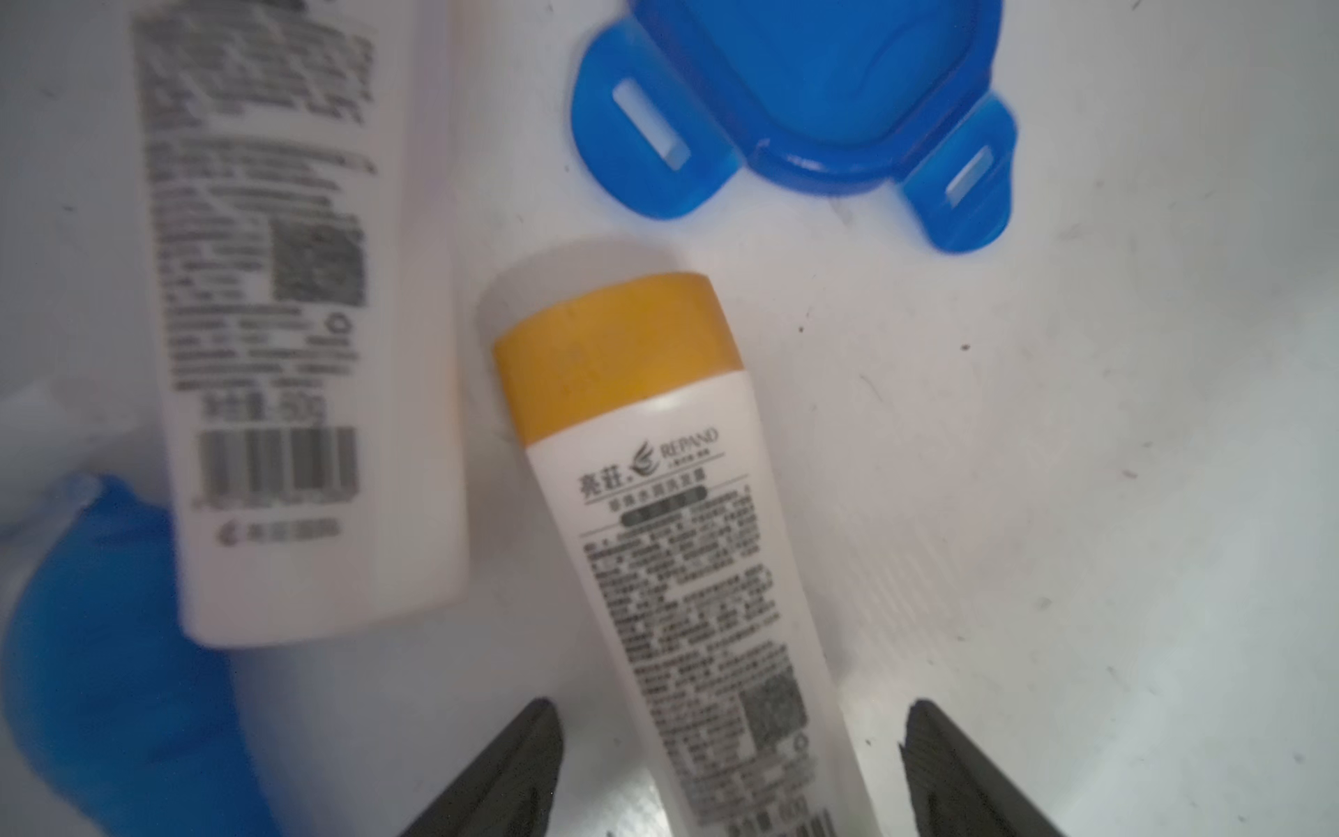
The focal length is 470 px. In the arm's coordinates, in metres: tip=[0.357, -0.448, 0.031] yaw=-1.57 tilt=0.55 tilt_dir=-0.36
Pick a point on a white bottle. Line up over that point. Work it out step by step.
White bottle: at (625, 379)
Spot straight below the gripper: (705, 698)
Gap right in the picture ≈ -0.018 m
Gap up in the picture ≈ 0.060 m
Picture right, in the arm's axes = (cos(yaw), sin(yaw)) = (cos(-1.57), sin(-1.57)) = (0.001, -1.000)
Picture up, in the arm's axes = (-sin(yaw), cos(yaw)) = (1.000, 0.001)
Move = gap right × picture right + gap up × picture up = -0.018 × (0.001, -1.000) + 0.060 × (1.000, 0.001) = (0.060, 0.018) m
Target = tip + move = (0.357, -0.448) + (0.060, 0.018) = (0.417, -0.430) m
Length of the move = √(0.060² + 0.018²) = 0.063 m
Already lined up (within 0.02 m)? 0.063 ≥ 0.02, so no
